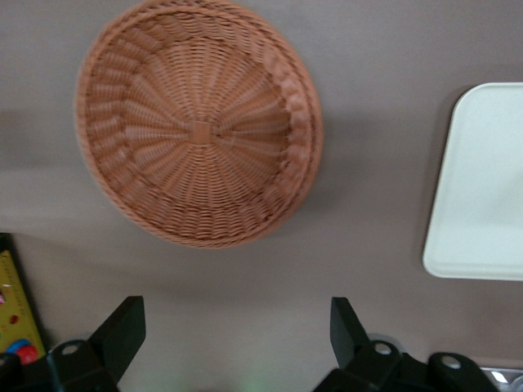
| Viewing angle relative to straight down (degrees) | 22 |
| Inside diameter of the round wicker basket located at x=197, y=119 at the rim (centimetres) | 27.2 |
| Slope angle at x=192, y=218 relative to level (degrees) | 48 |
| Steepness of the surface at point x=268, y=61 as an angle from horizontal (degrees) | 56 |
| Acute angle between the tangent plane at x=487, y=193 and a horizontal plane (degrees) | 1 |
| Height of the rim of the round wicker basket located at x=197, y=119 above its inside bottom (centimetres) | 4.8 |
